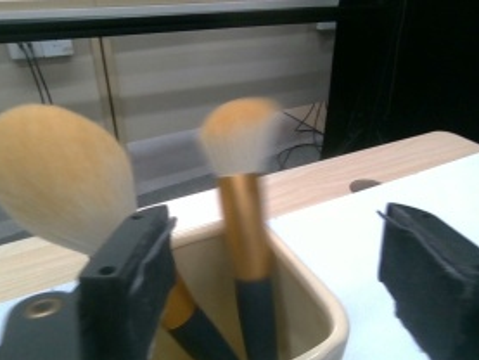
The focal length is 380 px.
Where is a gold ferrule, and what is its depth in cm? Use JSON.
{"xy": [241, 201], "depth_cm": 15.9}
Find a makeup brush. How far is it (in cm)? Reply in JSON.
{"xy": [52, 161], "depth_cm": 10.9}
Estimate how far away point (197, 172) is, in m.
1.688
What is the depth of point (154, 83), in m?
1.366
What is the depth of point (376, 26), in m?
1.212
